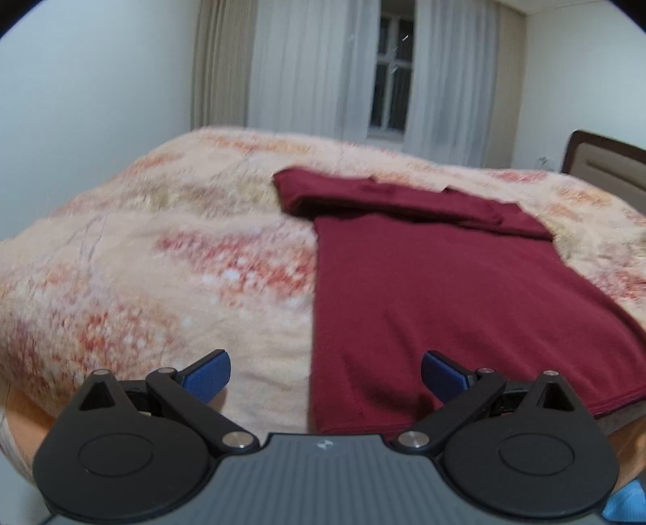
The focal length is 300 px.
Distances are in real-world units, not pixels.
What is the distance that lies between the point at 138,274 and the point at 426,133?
2.948 m

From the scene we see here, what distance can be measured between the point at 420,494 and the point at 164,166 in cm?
63.9

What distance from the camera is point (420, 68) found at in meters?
2.208

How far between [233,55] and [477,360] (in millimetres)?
3009

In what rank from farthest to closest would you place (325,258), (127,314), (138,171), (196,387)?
1. (138,171)
2. (325,258)
3. (127,314)
4. (196,387)

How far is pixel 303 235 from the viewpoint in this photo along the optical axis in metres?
0.315

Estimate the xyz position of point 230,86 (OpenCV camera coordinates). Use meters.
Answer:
(-0.889, -1.785, 2.253)

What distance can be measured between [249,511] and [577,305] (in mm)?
307

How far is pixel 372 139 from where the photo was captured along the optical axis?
2.676 metres

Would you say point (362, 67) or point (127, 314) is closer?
point (127, 314)

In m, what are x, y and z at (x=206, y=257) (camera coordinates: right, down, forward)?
(-0.101, -0.019, 0.237)

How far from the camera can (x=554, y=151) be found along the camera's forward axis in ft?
6.115

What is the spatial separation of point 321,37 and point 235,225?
2783 millimetres

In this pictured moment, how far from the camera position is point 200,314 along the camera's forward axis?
0.183 metres

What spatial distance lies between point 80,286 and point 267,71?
2838mm

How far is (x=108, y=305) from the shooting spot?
0.572ft

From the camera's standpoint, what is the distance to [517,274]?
0.272 m

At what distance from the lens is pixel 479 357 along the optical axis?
0.174m

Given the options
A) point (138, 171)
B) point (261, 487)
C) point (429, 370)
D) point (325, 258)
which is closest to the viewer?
point (261, 487)

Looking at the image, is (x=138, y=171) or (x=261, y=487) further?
(x=138, y=171)

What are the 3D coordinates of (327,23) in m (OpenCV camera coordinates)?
(0.004, -2.343, 1.996)

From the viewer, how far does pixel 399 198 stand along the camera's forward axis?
1.409 ft

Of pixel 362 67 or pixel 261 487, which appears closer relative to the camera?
pixel 261 487
